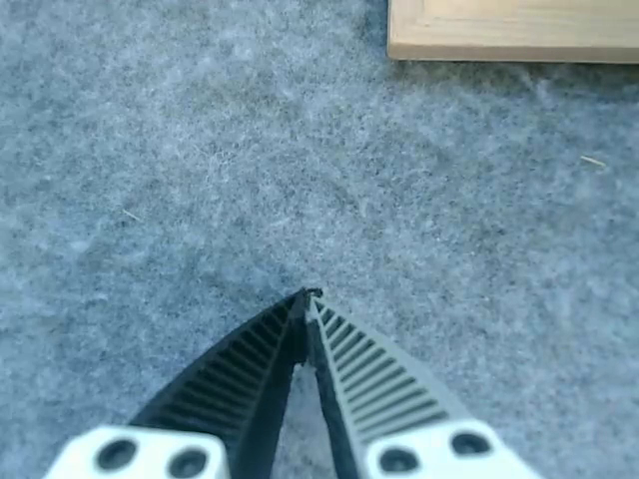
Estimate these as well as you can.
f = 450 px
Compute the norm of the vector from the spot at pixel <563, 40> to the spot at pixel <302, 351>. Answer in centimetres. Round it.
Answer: 11
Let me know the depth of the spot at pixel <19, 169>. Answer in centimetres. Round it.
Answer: 14
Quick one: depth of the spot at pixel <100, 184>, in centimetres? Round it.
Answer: 14
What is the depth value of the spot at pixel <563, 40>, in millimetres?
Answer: 126
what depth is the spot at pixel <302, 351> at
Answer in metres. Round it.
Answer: 0.12
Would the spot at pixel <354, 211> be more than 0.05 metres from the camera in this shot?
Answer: yep
